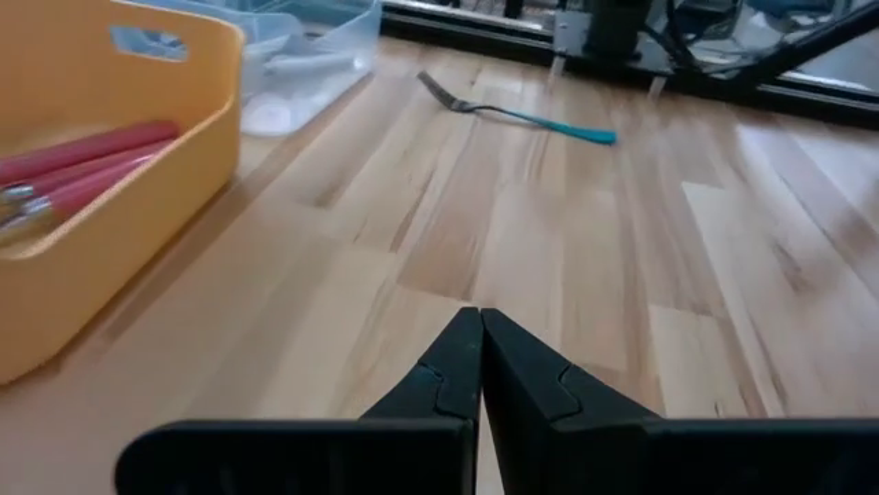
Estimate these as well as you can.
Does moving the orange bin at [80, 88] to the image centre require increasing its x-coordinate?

Yes.

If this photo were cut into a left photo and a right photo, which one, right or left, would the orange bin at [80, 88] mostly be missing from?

Right.

